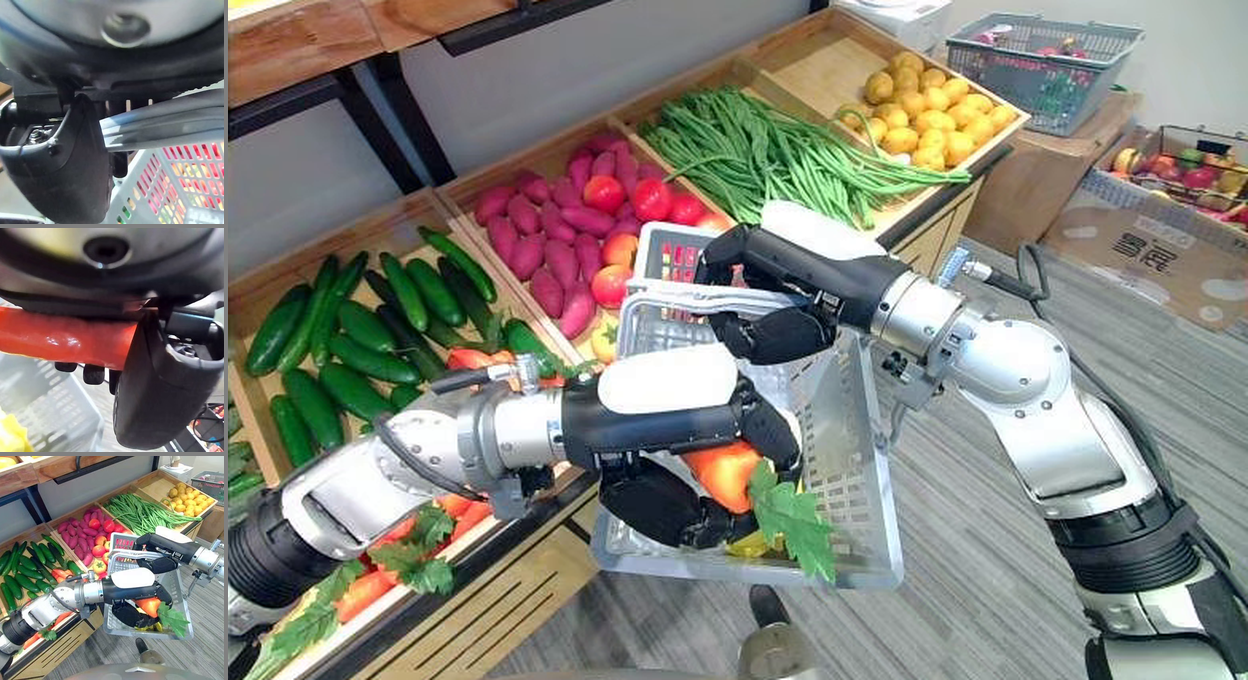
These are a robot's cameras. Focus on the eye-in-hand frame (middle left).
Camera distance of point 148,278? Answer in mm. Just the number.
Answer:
45
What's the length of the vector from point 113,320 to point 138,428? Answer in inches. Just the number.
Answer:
2.5
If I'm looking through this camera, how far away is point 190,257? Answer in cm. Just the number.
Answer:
4.2
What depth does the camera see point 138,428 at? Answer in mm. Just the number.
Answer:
68
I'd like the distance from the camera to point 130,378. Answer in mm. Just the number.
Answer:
67
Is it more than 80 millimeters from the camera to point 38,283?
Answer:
no
